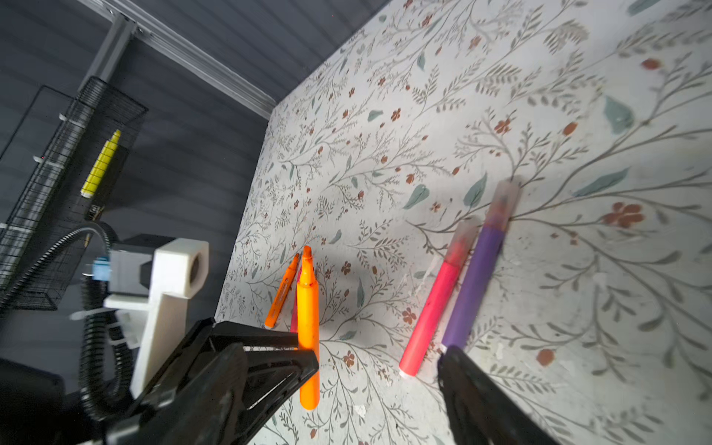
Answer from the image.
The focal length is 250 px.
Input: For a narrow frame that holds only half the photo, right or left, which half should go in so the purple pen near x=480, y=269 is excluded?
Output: left
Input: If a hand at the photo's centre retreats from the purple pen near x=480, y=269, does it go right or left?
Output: left
